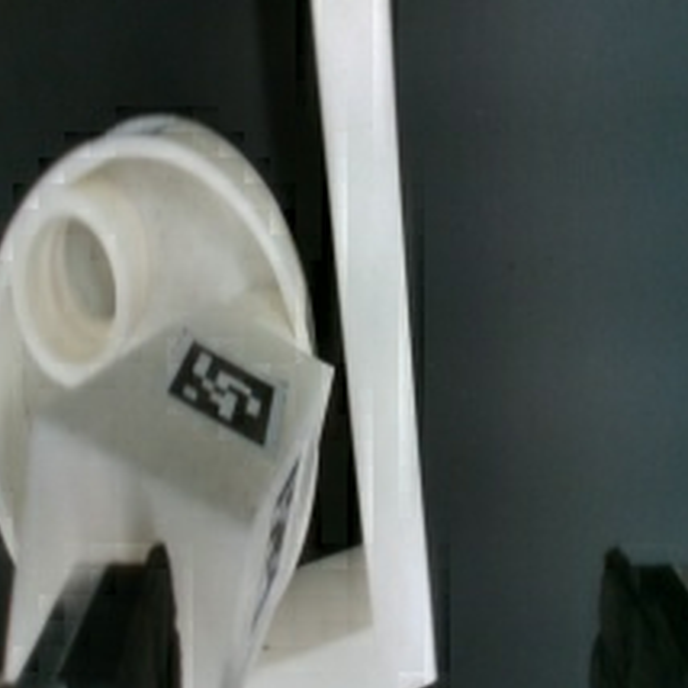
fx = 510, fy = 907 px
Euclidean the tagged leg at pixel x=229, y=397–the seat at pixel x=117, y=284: 55 mm
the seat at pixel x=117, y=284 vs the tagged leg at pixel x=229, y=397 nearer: The tagged leg
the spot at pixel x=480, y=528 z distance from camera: 205 mm
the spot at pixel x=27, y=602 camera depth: 84 mm
